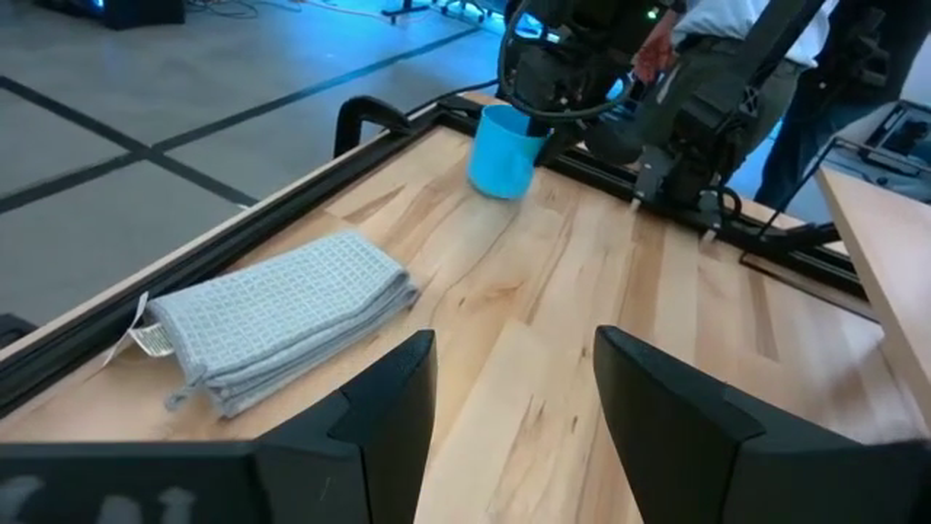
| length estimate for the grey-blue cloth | 170mm |
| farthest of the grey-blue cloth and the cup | The cup |
